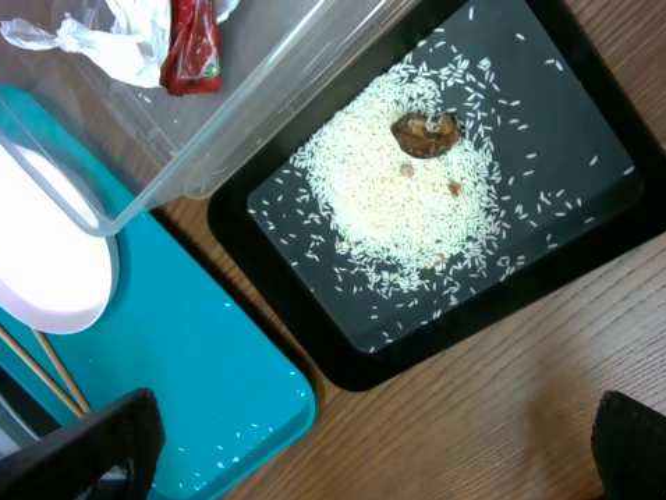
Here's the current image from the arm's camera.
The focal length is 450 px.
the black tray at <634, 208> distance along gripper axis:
20cm
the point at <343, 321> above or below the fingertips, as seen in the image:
above
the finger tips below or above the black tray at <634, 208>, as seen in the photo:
below
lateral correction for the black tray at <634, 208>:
right
